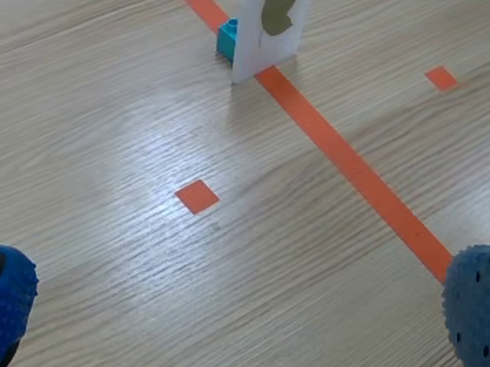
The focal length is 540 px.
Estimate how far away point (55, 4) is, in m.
0.407
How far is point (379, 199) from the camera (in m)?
0.343
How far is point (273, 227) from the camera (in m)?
0.327
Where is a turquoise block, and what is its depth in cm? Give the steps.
Pixel: (227, 39)
Opposite edges: (224, 59), (228, 21)
Apparent span = √((228 - 224)² + (59 - 21)²) = 38 px
Actual span ≈ 2.6 cm
Distance = focal length × actual span / apparent span = 540 × 2.6 / 38 = 36.9 cm
